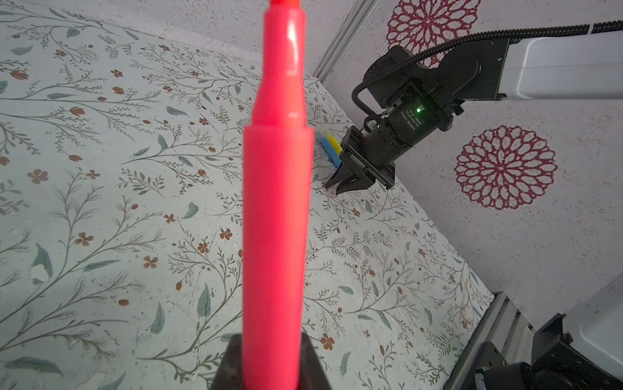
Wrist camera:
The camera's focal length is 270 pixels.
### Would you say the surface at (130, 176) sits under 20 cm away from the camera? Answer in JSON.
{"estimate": false}

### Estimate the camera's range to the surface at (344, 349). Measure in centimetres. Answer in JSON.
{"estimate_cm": 33.1}

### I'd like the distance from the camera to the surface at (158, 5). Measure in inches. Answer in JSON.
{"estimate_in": 19.6}

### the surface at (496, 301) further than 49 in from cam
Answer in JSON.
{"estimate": false}

